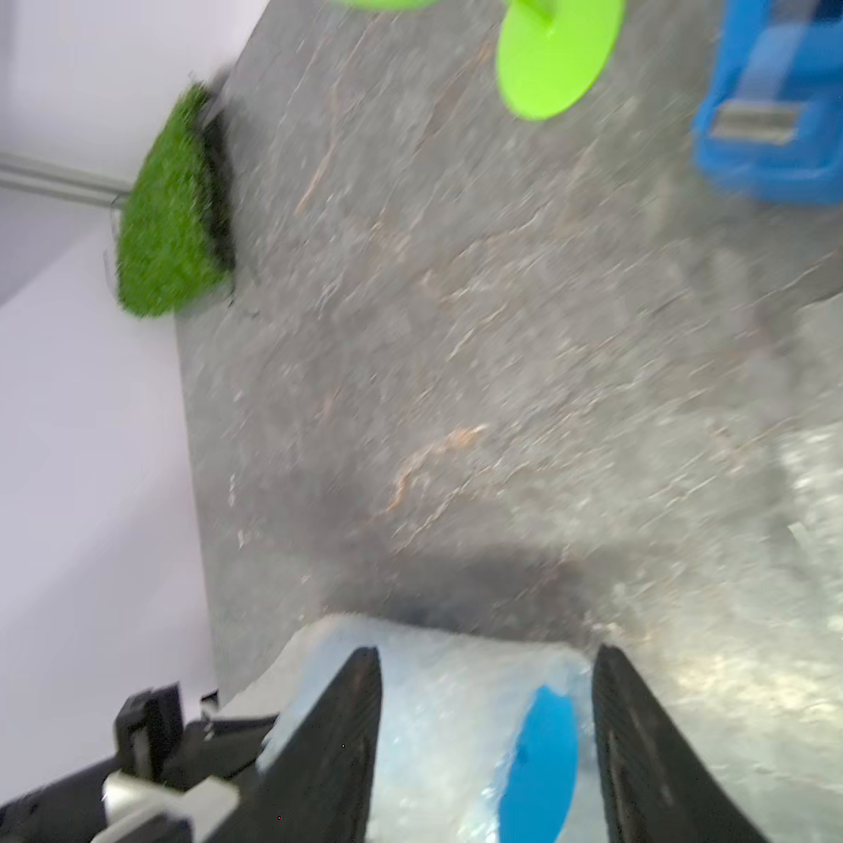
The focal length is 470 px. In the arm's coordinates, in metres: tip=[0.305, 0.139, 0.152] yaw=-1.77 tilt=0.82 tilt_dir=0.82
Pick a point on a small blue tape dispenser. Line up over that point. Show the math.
Small blue tape dispenser: pixel (818, 62)
Where the gripper would land: (713, 523)
Error right in the picture ≈ 0.034 m
Error up in the picture ≈ 0.146 m
Picture right, in the arm's axes = (cos(yaw), sin(yaw)) = (cos(-1.77), sin(-1.77)) = (-0.198, -0.980)
Picture up, in the arm's axes = (-sin(yaw), cos(yaw)) = (0.980, -0.198)
Move = error right × picture right + error up × picture up = 0.034 × (-0.198, -0.980) + 0.146 × (0.980, -0.198) = (0.136, -0.062) m
Target = tip + move = (0.305, 0.139) + (0.136, -0.062) = (0.441, 0.077) m
Distance to move = √(0.136² + (-0.062)²) = 0.149 m
Lined up already (within 0.02 m)? 0.149 ≥ 0.02, so no
